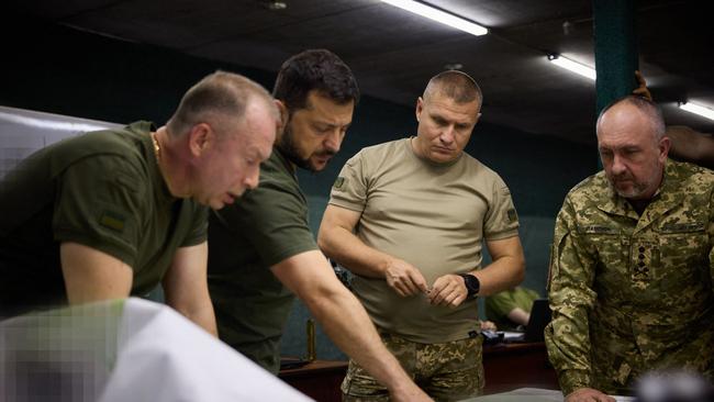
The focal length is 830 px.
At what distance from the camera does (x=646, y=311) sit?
7.43ft

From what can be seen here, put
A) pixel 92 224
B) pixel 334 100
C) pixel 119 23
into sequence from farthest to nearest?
pixel 119 23 > pixel 334 100 > pixel 92 224

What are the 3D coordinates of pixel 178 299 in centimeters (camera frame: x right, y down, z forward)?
(-38, 21, 177)

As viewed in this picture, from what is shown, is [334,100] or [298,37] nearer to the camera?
[334,100]

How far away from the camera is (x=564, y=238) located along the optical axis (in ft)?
7.69

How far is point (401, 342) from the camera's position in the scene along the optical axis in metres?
2.50

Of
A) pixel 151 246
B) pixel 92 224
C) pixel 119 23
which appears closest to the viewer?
pixel 92 224

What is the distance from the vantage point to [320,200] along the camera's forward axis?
23.4 feet

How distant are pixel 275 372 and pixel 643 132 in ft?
3.74

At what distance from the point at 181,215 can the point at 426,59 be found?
500 centimetres

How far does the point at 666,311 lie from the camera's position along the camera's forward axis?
2.25 metres

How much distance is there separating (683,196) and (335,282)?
3.54 feet

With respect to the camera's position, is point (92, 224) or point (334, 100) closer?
point (92, 224)

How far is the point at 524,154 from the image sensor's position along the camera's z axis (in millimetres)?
9594

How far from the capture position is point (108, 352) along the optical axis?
838 millimetres

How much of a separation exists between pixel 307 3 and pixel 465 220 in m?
2.80

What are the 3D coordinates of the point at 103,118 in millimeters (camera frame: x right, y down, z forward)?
(-1698, -556, 5582)

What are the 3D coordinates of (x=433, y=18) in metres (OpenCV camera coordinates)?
(0.49, -1.18, 5.36)

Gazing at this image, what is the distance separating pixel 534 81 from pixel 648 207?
520 cm

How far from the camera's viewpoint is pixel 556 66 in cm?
678

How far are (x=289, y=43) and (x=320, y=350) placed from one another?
8.76ft

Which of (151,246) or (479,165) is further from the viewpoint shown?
(479,165)

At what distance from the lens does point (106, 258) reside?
4.39ft
